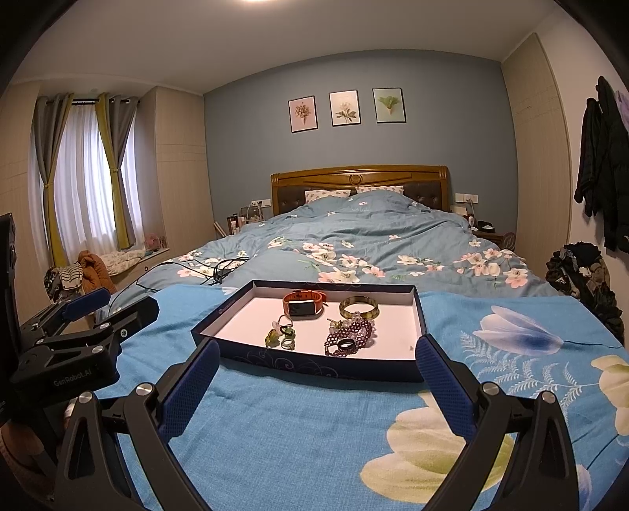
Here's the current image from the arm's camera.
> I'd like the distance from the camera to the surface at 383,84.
The surface at 383,84 sits about 179.7 cm away.
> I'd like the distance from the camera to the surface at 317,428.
The surface at 317,428 sits about 18.5 cm away.
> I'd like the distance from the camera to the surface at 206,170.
The surface at 206,170 sits about 265.6 cm away.
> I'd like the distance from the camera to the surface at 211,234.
The surface at 211,234 sits about 290.3 cm away.
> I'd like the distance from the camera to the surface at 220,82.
The surface at 220,82 sits about 209.5 cm away.
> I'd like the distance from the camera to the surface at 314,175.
The surface at 314,175 sits about 229.9 cm away.
